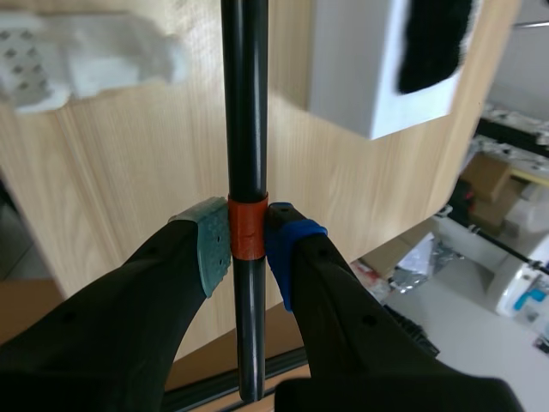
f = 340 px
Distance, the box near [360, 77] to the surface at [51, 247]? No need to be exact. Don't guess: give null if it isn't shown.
10 inches
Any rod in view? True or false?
true
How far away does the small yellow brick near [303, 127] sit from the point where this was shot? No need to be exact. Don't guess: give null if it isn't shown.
null
